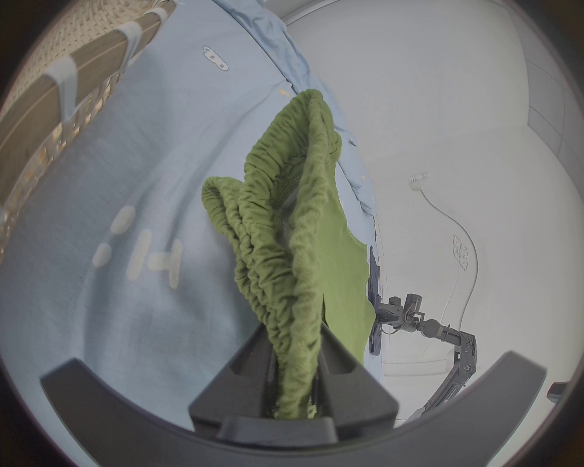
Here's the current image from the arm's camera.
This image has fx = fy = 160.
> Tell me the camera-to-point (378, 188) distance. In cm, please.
125.4 cm
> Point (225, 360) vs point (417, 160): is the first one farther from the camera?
no
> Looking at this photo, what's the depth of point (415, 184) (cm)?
105.4 cm
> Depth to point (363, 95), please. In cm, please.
101.5 cm
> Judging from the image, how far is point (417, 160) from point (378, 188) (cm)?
52.5 cm
